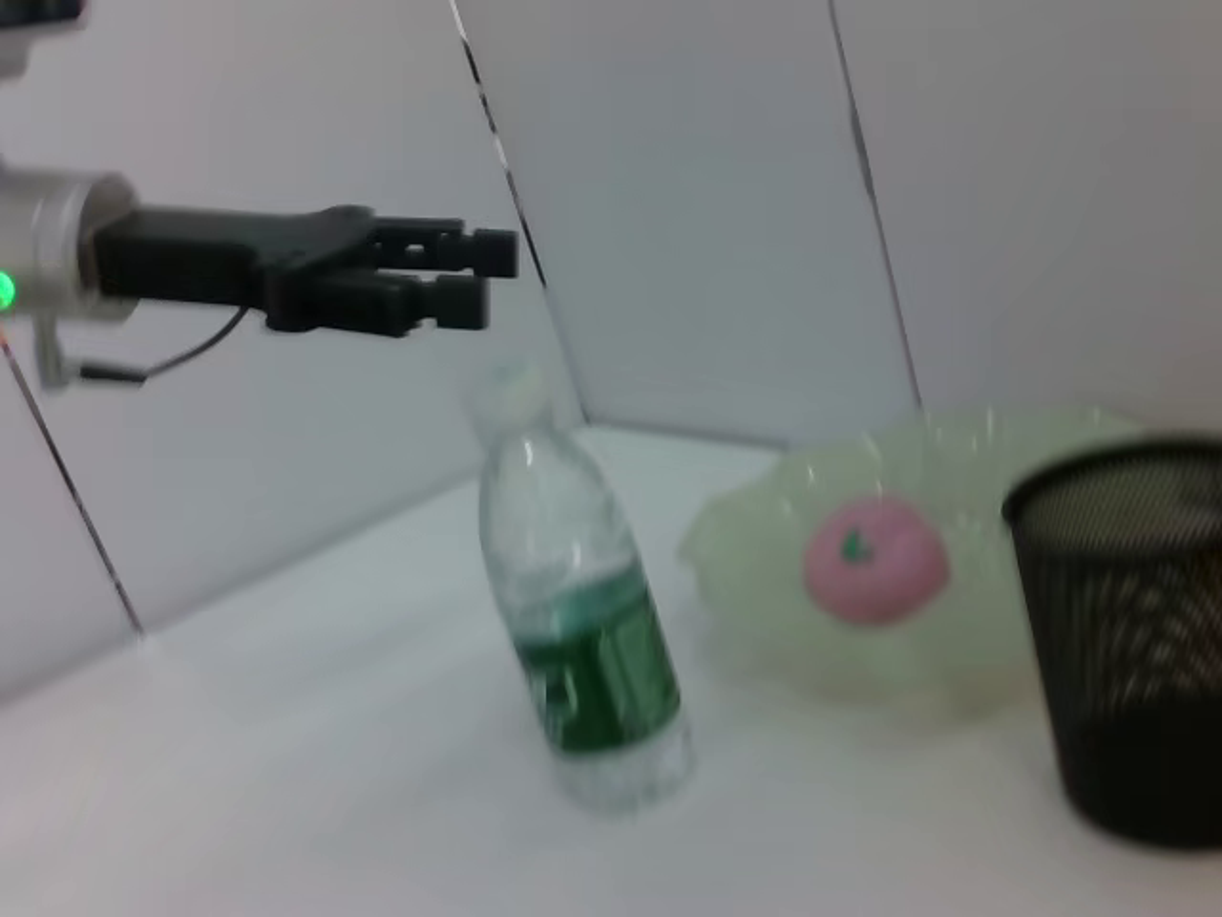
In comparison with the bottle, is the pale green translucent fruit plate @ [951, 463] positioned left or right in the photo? right
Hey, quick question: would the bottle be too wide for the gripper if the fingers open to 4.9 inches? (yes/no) no
